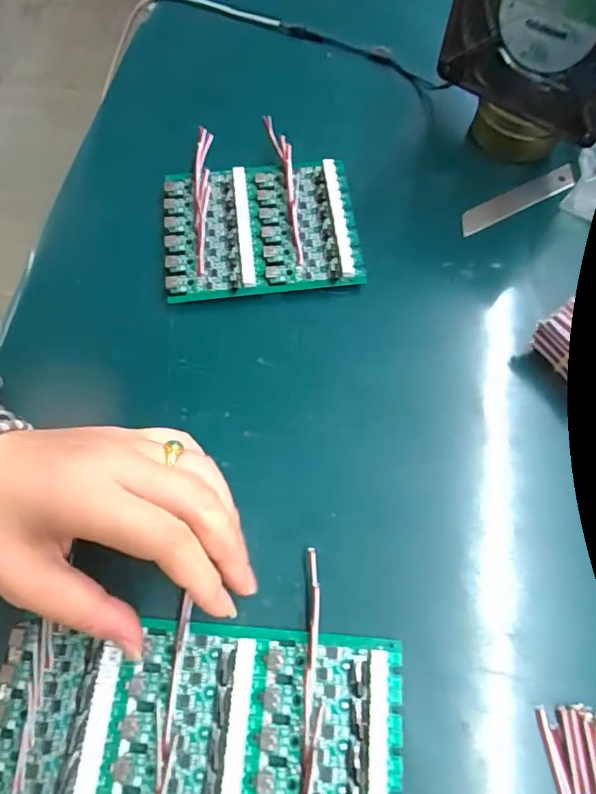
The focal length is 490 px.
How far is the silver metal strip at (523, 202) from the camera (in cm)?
33.8
